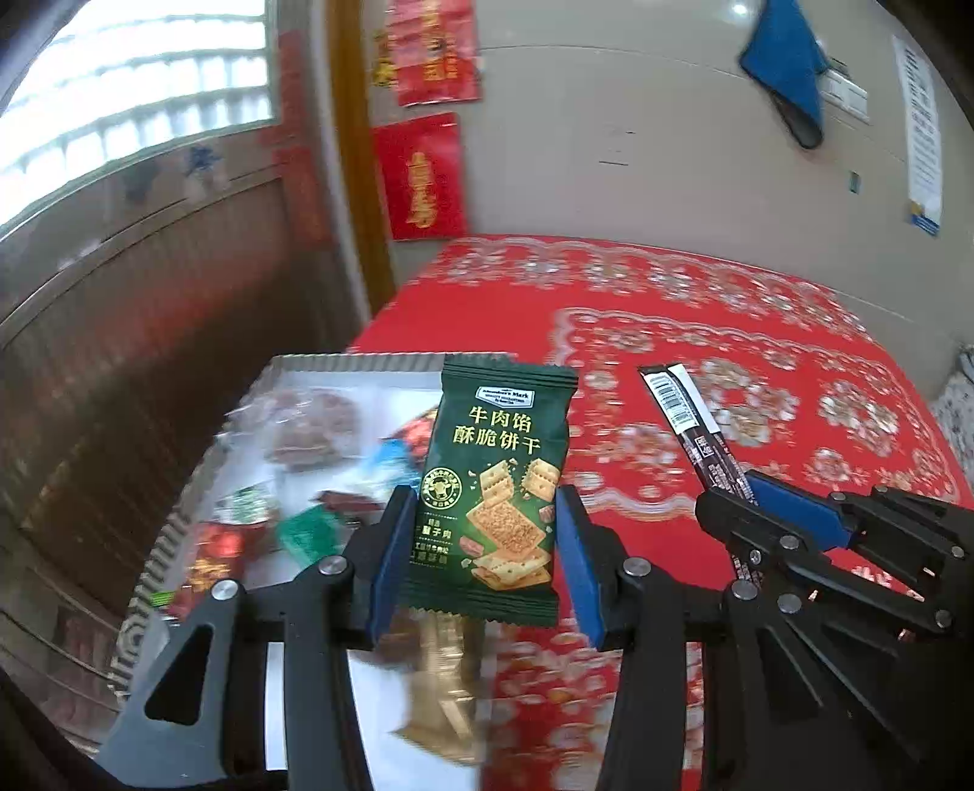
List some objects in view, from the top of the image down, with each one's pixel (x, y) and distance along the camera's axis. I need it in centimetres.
red envelope: [419, 160], 60.9 cm
clear plastic snack packet: [310, 428], 24.5 cm
red snack packet: [416, 434], 25.2 cm
red snack packet: [353, 505], 20.2 cm
red snack packet: [220, 547], 16.3 cm
gold snack packet: [442, 722], 11.9 cm

